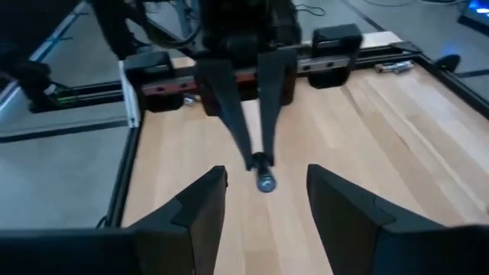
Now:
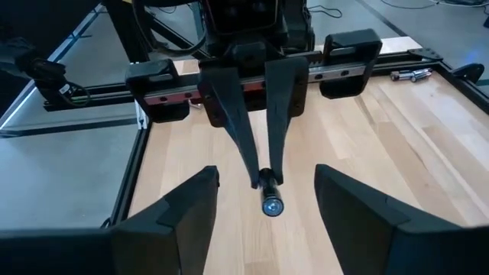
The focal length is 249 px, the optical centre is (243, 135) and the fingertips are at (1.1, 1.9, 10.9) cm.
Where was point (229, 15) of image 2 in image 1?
[224, 9]
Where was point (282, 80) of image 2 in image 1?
[273, 70]
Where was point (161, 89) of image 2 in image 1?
[158, 80]
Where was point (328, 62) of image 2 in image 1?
[315, 54]
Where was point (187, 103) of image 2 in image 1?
[182, 95]
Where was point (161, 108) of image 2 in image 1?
[158, 98]
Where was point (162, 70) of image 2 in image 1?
[158, 62]
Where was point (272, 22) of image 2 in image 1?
[263, 16]
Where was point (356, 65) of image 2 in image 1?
[340, 57]
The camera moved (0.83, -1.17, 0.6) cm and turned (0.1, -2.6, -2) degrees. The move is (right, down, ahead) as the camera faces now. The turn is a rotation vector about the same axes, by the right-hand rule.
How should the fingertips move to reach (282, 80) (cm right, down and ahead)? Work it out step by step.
In image 1: (273, 70)
Lens distortion: small
With the camera's turn undone = (273, 70) rotated by (-0.1, 2.6, 2) degrees = (287, 71)
Shift in y = 71 - 80 = -9 px, too small to triangulate
Depth ≈ 16.6 cm
Right of the camera = (x - centre x) · depth / focal length = (282 - 243) · 16.6 / 249 = 2.6 cm
Down from the camera = (y - centre y) · depth / focal length = (80 - 135) · 16.6 / 249 = -3.7 cm
Offset = (right, down, depth) - fingertips = (2.6, -3.7, 16.6) - (1.1, 1.9, 10.9) = (1.5, -5.6, 5.7) cm
Between the fingers? no
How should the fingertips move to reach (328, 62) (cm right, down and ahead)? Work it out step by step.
In image 1: (315, 54)
Lens distortion: small
With the camera's turn undone = (315, 54) rotated by (-0.1, 2.6, 2) degrees = (330, 56)
Shift in y = 56 - 62 = -6 px, too small to triangulate
Depth ≈ 19.3 cm
Right of the camera = (x - centre x) · depth / focal length = (328 - 243) · 19.3 / 249 = 6.6 cm
Down from the camera = (y - centre y) · depth / focal length = (62 - 135) · 19.3 / 249 = -5.7 cm
Offset = (right, down, depth) - fingertips = (6.6, -5.7, 19.3) - (1.1, 1.9, 10.9) = (5.5, -7.6, 8.4) cm
Between the fingers? no
